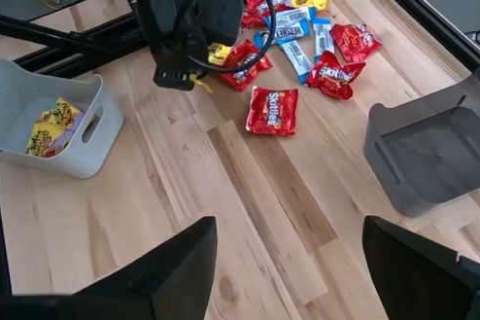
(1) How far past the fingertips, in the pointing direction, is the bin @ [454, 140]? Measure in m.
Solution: 0.334 metres
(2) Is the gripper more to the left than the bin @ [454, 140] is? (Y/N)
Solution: Y
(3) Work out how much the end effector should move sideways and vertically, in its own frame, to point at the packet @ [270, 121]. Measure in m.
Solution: 0.002 metres left; 0.034 metres down
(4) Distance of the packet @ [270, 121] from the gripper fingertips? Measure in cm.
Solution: 37.0 centimetres
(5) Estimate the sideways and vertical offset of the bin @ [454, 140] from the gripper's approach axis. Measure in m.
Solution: 0.255 metres right; 0.054 metres down
